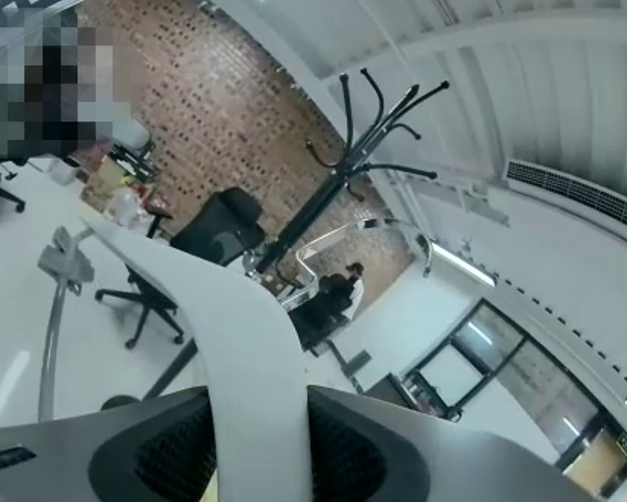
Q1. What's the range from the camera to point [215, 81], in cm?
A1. Its depth is about 296.6 centimetres.

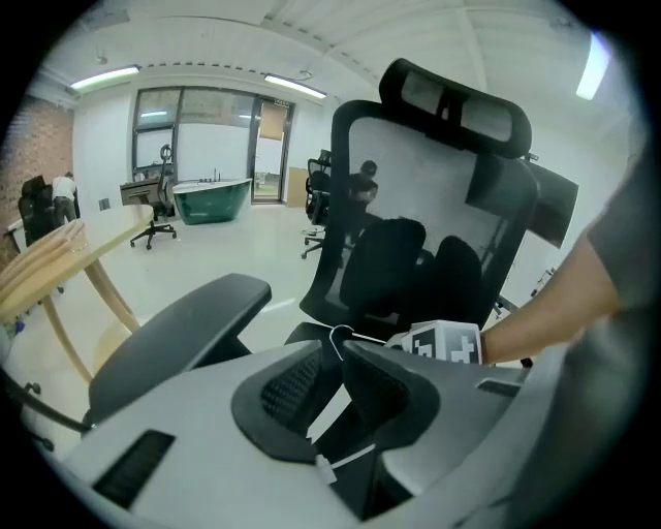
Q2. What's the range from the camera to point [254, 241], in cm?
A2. Its depth is about 256.2 centimetres.

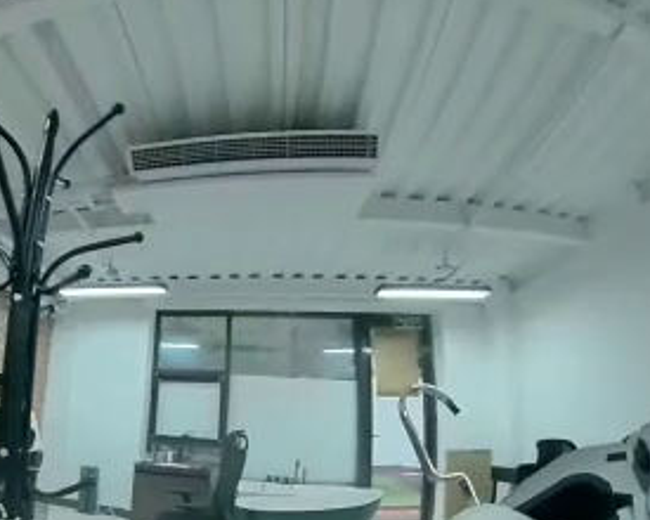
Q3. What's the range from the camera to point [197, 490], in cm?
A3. Its depth is about 391.6 centimetres.

